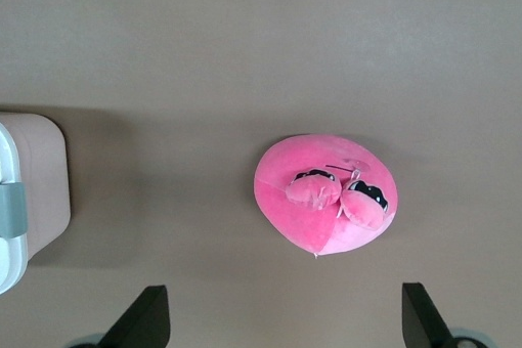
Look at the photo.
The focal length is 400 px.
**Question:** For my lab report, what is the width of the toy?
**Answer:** Measured across, the toy comes to 17.3 centimeters.

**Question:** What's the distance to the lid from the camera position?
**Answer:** In camera coordinates, the lid has a depth of 45.2 centimeters.

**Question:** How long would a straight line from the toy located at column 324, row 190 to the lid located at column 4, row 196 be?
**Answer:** The toy located at column 324, row 190 and the lid located at column 4, row 196 are 37.0 centimeters apart.

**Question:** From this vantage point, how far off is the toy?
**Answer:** The camera's distance to the toy comes out to 41.4 centimeters.

